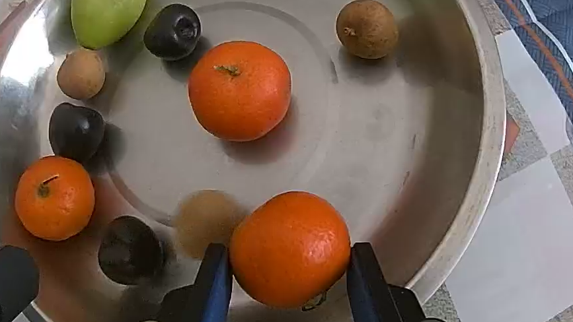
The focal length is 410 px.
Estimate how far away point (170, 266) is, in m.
0.155
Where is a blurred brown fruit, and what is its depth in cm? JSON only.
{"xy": [209, 223], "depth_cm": 15.9}
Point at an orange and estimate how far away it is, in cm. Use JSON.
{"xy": [291, 249], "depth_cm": 10.4}
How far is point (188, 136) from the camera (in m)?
0.175
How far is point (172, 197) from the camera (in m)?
0.166
